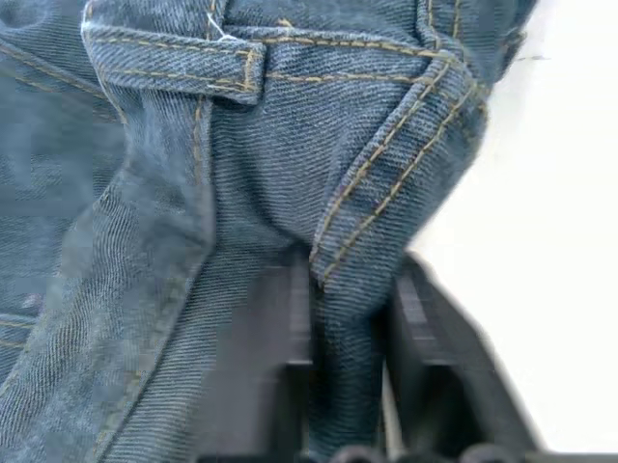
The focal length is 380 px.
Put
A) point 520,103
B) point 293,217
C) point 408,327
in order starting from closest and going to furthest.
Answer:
point 408,327
point 293,217
point 520,103

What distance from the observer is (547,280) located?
93mm

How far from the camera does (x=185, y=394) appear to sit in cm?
8.6

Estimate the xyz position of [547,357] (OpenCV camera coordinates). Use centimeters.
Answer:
(5.6, 3.0, 8.8)

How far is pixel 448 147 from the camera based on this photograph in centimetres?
7.3

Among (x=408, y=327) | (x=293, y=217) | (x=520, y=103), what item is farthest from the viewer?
(x=520, y=103)

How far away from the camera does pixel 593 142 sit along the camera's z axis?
100 mm

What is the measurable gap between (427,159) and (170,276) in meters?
0.07

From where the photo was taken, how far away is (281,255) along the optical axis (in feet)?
0.29

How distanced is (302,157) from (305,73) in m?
0.02

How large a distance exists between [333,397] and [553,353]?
55 millimetres

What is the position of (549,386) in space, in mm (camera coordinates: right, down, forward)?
(55, 36, 86)

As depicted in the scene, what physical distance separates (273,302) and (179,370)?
38 mm

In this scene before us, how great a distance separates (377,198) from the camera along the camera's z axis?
70 millimetres

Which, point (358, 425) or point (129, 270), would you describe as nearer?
point (358, 425)

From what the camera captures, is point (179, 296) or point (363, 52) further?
point (179, 296)

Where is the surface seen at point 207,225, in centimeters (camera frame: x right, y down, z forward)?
(-2.4, -0.1, 9.2)

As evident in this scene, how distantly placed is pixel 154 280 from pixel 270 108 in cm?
5.2

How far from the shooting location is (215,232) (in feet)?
0.31

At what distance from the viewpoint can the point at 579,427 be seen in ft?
0.27

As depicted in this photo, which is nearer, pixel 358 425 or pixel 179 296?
pixel 358 425

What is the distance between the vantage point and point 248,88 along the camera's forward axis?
0.08 m

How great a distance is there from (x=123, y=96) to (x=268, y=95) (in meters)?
0.04
